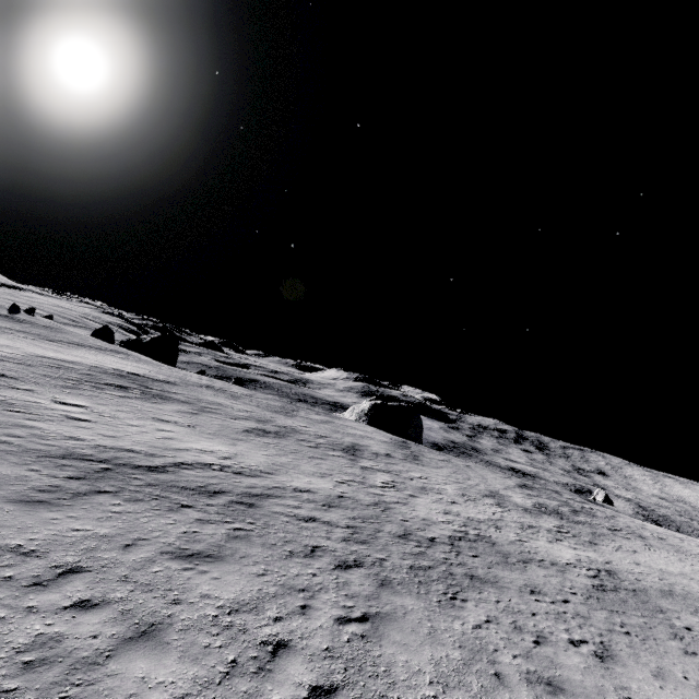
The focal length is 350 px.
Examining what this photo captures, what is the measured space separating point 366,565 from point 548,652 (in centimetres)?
474

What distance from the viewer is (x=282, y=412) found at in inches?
1575

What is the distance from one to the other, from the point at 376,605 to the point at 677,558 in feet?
82.5

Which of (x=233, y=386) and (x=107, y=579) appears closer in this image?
(x=107, y=579)

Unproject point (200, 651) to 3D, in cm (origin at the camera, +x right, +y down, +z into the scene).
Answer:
(-238, 483, 559)

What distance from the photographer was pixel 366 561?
33.9ft

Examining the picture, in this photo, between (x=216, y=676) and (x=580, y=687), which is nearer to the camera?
(x=216, y=676)

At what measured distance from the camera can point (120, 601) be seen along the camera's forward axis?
6.14m

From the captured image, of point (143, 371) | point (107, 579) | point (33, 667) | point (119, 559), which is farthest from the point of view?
point (143, 371)

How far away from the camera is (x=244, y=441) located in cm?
2156

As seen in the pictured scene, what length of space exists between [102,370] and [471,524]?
33043 millimetres

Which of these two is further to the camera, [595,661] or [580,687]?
[595,661]

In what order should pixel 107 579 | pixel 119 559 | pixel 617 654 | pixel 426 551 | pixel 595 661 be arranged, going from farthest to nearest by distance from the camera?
pixel 426 551, pixel 617 654, pixel 595 661, pixel 119 559, pixel 107 579

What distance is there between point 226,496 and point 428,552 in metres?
7.42

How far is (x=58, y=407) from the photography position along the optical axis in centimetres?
1725

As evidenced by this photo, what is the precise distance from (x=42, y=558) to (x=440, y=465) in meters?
32.0

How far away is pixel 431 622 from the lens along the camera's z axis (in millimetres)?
8242

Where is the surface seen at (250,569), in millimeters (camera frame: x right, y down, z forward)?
(-2329, 5185, 8234)

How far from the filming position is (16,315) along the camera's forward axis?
56.4 m

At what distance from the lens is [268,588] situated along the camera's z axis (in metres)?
7.72

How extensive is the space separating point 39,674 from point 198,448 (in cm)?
1317

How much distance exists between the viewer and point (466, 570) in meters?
11.8

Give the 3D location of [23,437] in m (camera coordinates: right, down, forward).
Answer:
(-11.46, 3.09, 12.29)
